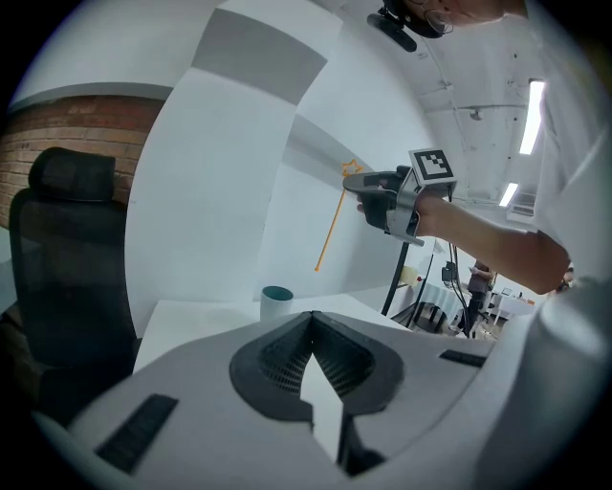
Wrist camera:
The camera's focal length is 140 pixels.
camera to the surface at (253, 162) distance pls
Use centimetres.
approximately 38 centimetres
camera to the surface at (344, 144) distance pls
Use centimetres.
approximately 58 centimetres
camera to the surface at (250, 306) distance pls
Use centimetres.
approximately 43 centimetres
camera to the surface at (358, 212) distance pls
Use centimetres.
approximately 94 centimetres
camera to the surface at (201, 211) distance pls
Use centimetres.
approximately 34 centimetres
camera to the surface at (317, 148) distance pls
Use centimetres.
approximately 66 centimetres
